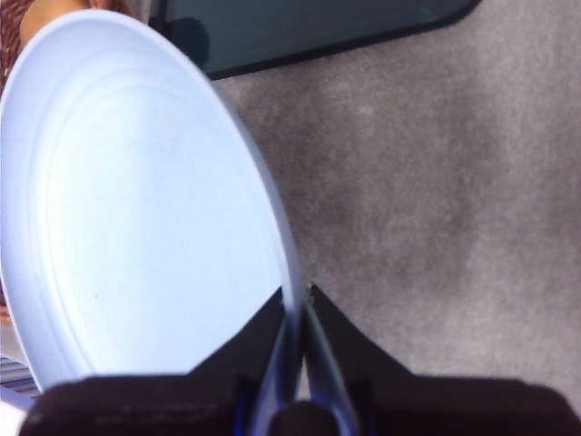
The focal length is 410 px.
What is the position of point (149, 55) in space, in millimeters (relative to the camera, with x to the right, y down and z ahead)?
(-58, -63, 162)

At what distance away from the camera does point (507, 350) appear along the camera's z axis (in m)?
0.19

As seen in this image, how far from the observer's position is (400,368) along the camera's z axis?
0.08 metres

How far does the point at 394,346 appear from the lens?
0.21 metres

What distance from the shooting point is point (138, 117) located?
0.597 feet

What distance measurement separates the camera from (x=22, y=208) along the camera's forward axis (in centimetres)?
22.4

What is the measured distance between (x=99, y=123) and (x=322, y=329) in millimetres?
157

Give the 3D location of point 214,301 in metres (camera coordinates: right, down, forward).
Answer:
(-0.036, 0.036, 0.176)

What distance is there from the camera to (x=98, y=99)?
0.19 metres

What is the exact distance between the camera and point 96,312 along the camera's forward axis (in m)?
0.22

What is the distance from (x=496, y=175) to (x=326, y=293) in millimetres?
110

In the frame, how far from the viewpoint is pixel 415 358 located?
8.20 inches

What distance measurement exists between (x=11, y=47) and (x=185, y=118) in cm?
35.7

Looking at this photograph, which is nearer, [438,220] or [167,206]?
[167,206]

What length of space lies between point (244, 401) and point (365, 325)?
0.17 meters

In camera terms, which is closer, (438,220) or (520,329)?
(520,329)

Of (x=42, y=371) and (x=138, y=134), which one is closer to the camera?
(x=138, y=134)

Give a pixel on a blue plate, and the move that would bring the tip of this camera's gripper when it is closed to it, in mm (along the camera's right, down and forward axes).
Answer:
[137, 201], offset (-78, -37, 73)
